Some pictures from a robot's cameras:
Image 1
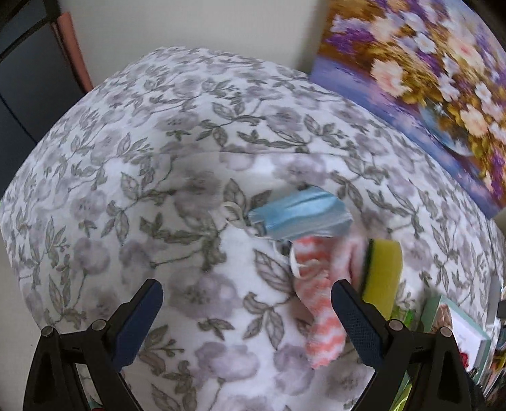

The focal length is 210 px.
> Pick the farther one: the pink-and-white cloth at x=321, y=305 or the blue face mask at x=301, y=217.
blue face mask
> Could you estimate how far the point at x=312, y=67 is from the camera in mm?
402
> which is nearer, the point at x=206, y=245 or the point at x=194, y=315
point at x=194, y=315
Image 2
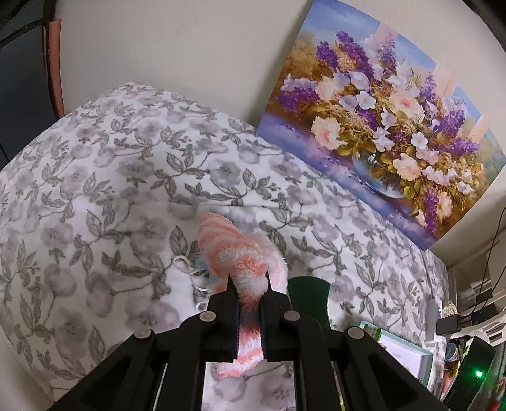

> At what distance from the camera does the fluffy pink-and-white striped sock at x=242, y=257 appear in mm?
108
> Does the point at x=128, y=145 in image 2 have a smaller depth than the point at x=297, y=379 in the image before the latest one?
No
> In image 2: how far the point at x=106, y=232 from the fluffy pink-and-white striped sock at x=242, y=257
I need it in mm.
263
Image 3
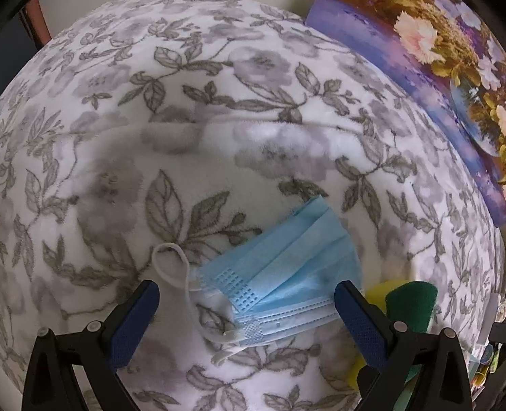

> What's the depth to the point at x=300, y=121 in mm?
165
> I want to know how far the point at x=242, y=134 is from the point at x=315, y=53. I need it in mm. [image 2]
263
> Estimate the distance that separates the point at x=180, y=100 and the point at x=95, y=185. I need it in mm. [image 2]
353
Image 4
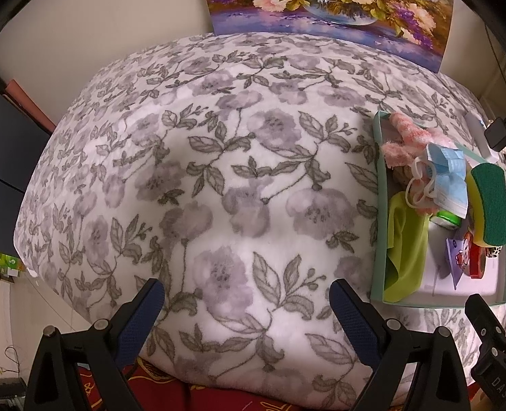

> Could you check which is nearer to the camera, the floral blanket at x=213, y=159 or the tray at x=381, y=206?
tray
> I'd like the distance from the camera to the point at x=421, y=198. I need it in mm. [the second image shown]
398
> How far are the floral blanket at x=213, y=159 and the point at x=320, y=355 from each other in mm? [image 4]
257
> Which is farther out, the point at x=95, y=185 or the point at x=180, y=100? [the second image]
point at x=180, y=100
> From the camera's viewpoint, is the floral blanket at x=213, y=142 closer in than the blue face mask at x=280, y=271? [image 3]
No
